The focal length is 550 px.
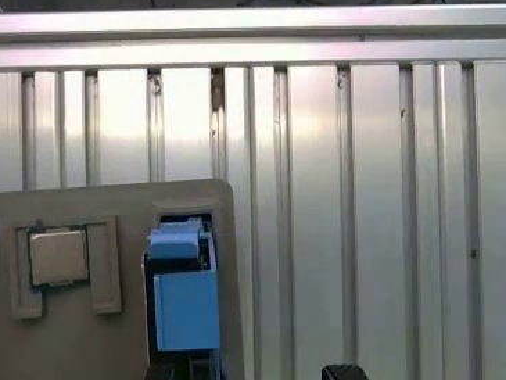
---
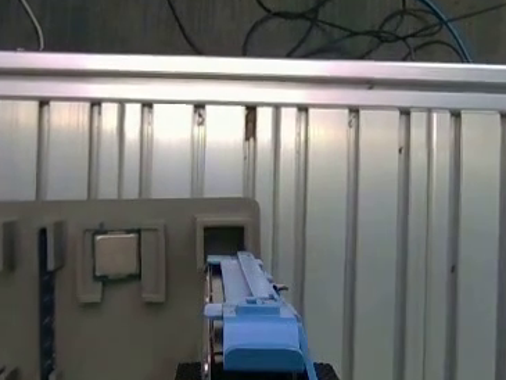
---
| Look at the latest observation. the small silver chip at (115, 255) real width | 1.3 inches |
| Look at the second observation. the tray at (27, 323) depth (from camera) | 16.2 inches |
